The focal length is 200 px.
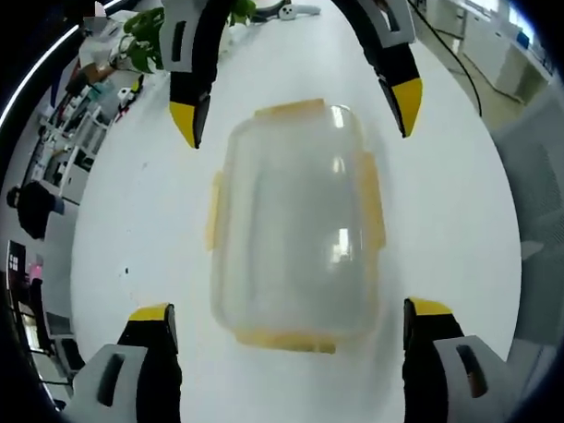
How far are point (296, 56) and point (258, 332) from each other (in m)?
0.439

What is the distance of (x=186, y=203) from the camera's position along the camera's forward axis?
244 mm

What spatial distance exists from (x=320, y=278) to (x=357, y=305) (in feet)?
0.142

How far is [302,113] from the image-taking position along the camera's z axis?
235 millimetres

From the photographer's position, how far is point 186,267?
0.214 m

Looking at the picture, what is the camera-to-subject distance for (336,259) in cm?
17.1

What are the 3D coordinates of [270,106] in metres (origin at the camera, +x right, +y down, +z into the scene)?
(-0.017, -0.152, 0.256)

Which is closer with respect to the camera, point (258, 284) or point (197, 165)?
point (258, 284)

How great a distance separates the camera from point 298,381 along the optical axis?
0.456 feet

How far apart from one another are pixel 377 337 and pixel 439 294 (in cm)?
7.4

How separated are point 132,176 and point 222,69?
311 millimetres

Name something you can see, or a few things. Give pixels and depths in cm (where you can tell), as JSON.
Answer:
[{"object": "seated person", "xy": [30, 206]}, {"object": "clear plastic container", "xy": [293, 223]}, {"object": "potted plant", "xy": [145, 32]}, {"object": "white table", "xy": [137, 223], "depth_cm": 27.3}, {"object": "grey chair", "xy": [543, 223]}, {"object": "cable", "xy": [286, 8]}]

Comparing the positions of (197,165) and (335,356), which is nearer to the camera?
(335,356)

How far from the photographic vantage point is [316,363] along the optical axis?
143 mm

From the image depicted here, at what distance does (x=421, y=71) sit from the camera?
0.676ft

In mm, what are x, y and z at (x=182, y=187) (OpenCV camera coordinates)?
(-144, -34, 257)

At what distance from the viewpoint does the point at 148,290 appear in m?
0.224

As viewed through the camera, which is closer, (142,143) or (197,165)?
(197,165)
